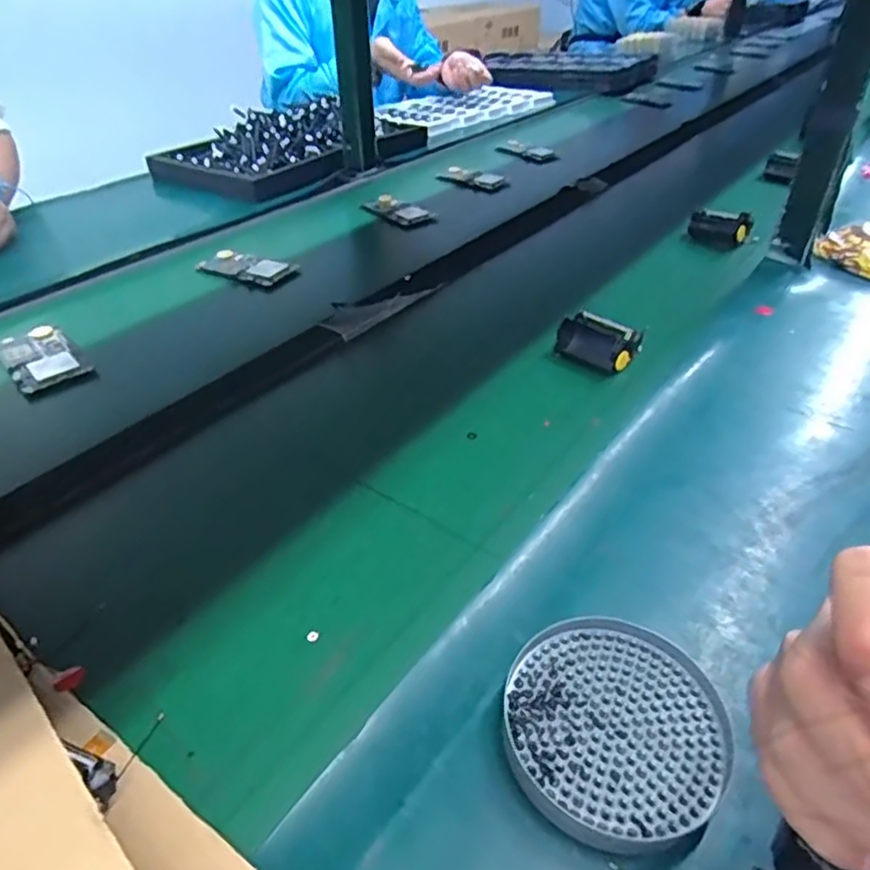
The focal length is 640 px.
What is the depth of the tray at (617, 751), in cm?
33.7
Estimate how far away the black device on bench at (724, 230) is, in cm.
87.6
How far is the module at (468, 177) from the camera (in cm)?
113.3
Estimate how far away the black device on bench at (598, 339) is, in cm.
63.7
